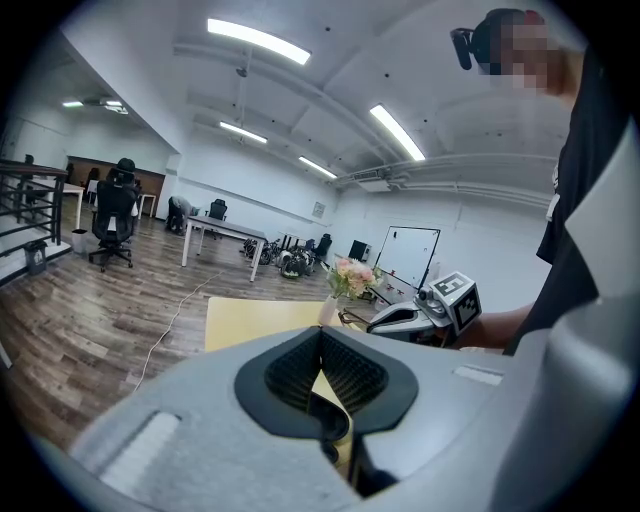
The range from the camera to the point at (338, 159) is 432.8 cm.
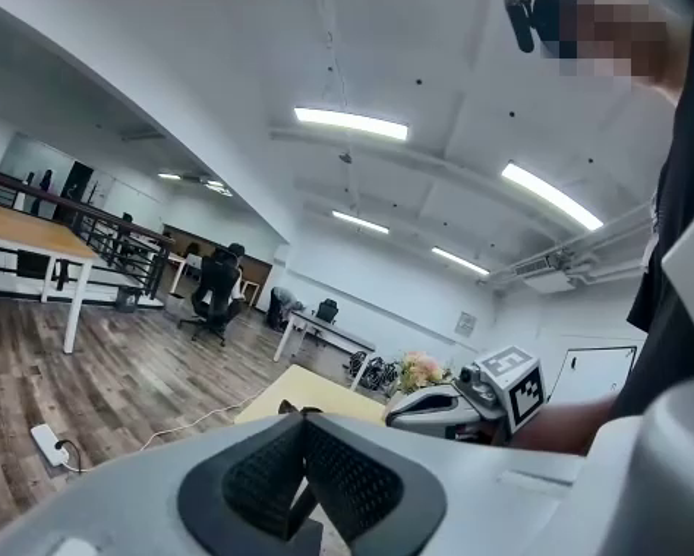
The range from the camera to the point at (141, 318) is 190.4 cm.
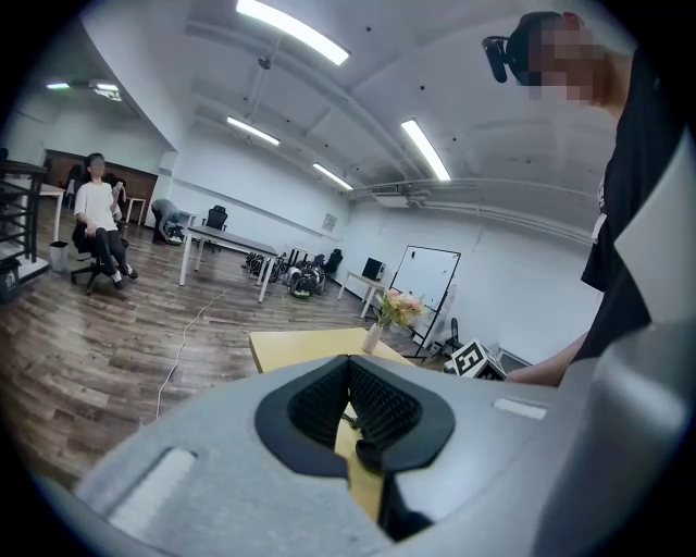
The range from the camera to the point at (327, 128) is 291.6 cm.
